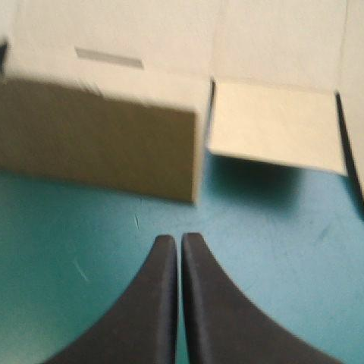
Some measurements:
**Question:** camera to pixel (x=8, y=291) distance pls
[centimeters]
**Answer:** Roughly 28.5 centimeters.

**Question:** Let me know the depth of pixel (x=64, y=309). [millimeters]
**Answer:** Roughly 282 millimeters.

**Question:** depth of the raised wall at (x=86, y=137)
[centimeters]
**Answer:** Roughly 25.0 centimeters.

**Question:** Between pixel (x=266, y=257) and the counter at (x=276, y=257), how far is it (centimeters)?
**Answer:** Roughly 0.8 centimeters.

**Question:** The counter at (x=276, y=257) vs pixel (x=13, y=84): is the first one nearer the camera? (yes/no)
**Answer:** No.

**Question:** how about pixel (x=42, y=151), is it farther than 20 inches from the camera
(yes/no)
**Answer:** No.

